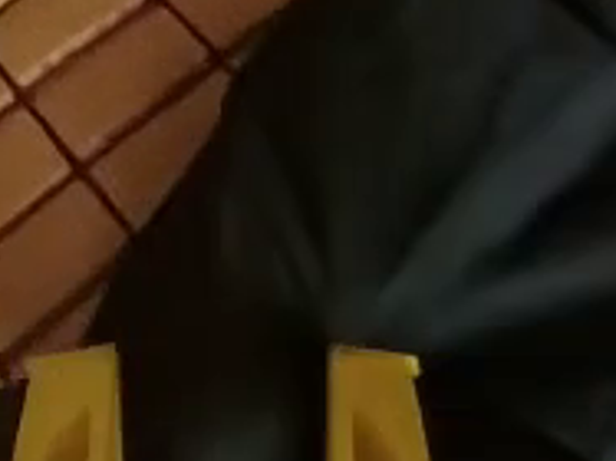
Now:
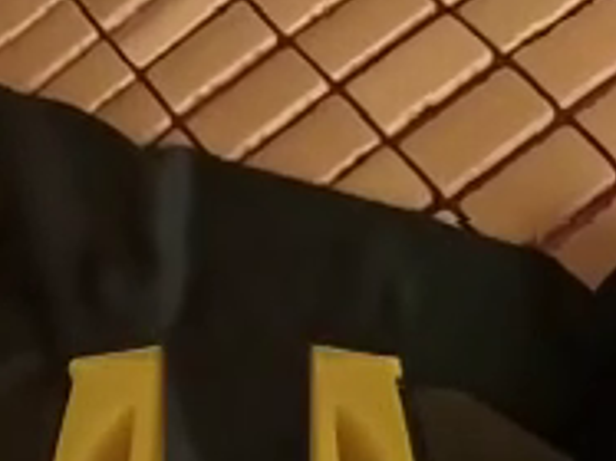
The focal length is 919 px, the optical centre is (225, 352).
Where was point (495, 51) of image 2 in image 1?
hidden
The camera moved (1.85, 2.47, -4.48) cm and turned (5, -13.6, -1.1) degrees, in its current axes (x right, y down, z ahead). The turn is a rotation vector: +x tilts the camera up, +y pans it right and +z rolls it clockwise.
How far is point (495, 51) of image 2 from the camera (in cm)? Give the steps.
Same point in image 1: hidden, so can't triangulate
Depth ≈ 23.8 cm
